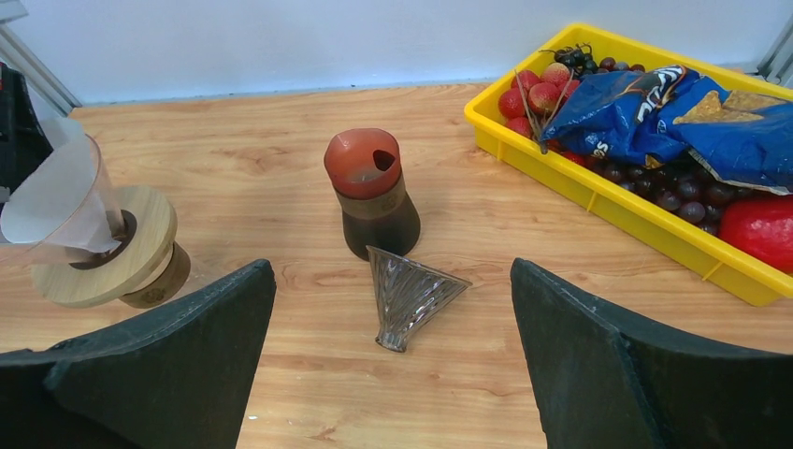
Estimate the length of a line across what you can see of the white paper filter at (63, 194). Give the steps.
Physical size ≈ 9.3 cm
Edges: (58, 244), (72, 120)
Size in the image = √((72 - 58)² + (244 - 120)²) = 125 px
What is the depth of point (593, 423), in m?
0.088
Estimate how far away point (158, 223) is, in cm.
34.3
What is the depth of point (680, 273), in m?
0.401
